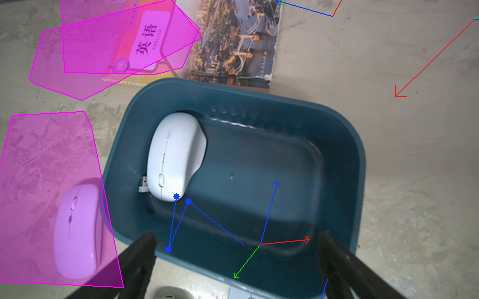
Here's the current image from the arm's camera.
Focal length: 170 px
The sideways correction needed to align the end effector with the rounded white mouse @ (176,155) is eight centimetres left.
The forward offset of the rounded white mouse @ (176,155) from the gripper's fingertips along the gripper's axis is twelve centimetres.
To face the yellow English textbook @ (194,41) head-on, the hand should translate seven centimetres left and eleven centimetres up.
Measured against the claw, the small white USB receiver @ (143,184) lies left.
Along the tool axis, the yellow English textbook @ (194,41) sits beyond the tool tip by twenty-four centimetres.
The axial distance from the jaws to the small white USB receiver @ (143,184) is eleven centimetres.
